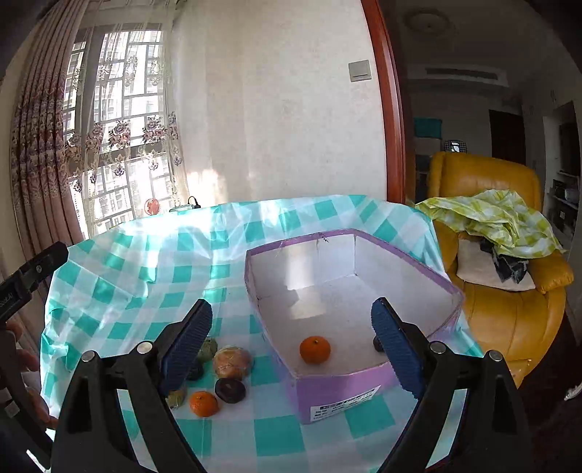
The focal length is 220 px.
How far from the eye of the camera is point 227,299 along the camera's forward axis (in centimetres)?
47.6

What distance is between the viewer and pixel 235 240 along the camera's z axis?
0.646 metres

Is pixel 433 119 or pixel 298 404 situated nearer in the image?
pixel 298 404

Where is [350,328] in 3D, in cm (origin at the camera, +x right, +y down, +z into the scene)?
(10.0, 15.0, 36.2)

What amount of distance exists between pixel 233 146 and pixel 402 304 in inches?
43.08

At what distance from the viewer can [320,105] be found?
80.6 cm

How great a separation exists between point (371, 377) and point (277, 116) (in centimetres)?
108.6

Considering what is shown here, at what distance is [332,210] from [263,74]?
2.799 feet

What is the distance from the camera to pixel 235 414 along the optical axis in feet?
0.729

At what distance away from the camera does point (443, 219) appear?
39.41 inches

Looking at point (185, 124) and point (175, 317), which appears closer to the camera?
point (175, 317)

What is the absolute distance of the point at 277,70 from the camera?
858 millimetres

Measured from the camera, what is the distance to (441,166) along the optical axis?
1.139m

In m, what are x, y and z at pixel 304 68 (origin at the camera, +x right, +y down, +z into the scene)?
(0.052, -0.765, 0.775)

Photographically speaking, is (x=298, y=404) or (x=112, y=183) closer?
(x=298, y=404)

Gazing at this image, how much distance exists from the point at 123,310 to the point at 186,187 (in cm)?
102.2

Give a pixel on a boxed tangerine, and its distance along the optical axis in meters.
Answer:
[315, 349], 0.288 meters

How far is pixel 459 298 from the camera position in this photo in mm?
224
